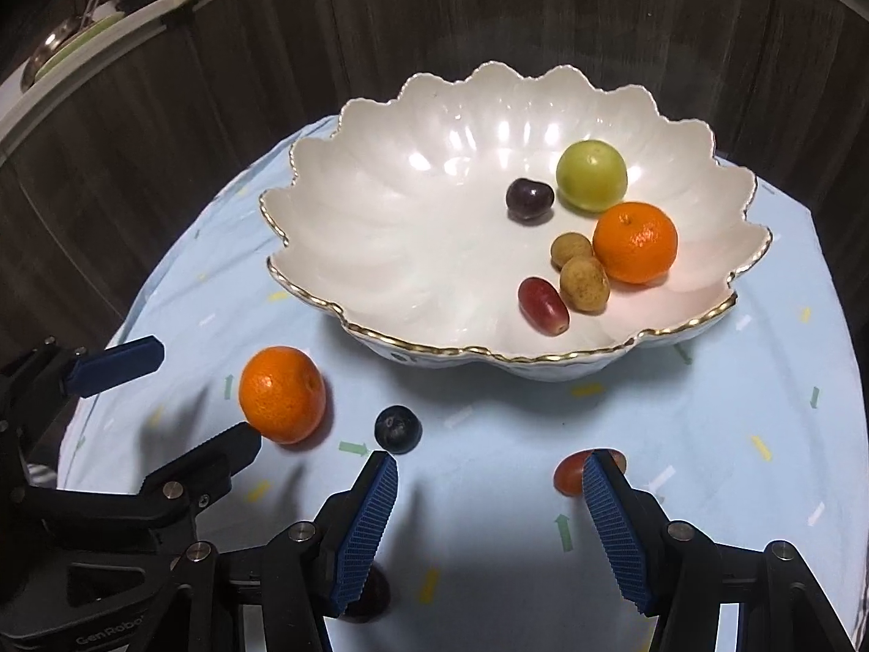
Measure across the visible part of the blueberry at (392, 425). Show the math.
Actual span: about 2.1 cm
Opposite edges: (380, 413), (413, 446)
Span in pixels = sqrt((413 - 380)^2 + (446 - 413)^2) = 47 px
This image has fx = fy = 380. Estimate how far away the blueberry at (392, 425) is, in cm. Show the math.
Depth = focal length * actual span / span in pixels = 380 * 2.1 / 47 = 17.0 cm
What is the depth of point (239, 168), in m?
0.67
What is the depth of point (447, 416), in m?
0.17
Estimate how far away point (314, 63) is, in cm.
43.2
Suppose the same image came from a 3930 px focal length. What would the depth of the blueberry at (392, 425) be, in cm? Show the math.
Depth = focal length * actual span / span in pixels = 3930 * 2.1 / 47 = 175.6 cm
